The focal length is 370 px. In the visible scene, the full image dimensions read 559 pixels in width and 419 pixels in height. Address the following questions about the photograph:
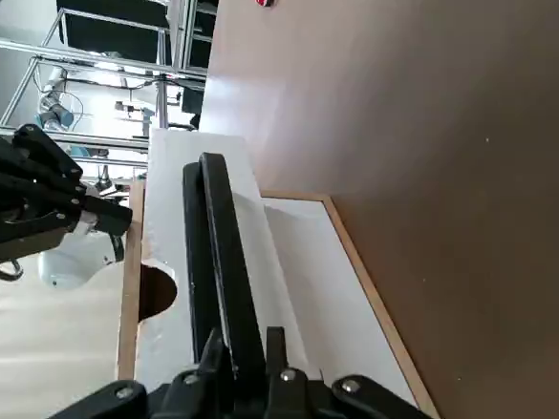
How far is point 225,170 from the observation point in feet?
0.736

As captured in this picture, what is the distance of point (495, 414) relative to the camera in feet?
0.698

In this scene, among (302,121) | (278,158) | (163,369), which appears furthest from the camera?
(278,158)

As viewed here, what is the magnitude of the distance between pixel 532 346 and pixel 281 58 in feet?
1.672

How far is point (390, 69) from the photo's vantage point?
1.052 ft

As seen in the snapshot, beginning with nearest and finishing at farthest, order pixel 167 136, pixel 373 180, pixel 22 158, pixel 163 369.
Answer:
pixel 163 369, pixel 22 158, pixel 167 136, pixel 373 180

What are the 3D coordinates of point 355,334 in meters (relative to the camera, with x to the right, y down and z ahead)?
(0.058, 0.096, 0.282)

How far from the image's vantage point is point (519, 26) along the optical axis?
211 millimetres

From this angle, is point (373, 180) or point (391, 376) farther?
point (373, 180)

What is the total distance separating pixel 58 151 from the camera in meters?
0.283

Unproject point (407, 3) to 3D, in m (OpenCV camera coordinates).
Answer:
(0.104, -0.167, 0.302)

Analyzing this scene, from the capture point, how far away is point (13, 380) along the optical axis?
1204mm

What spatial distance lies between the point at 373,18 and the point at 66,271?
0.700 m

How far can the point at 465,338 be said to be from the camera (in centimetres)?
23.4

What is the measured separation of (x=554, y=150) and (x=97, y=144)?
1468mm

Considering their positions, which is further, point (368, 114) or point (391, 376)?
point (368, 114)

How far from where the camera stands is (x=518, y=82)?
21.0 centimetres

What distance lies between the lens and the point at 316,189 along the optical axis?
44.4 centimetres

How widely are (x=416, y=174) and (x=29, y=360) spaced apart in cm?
149.4

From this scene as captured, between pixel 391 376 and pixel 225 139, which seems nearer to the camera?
pixel 391 376

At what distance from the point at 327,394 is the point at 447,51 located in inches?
9.76

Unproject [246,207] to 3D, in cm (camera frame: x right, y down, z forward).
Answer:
(-2.3, -0.1, 25.5)

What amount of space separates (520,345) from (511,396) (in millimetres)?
30
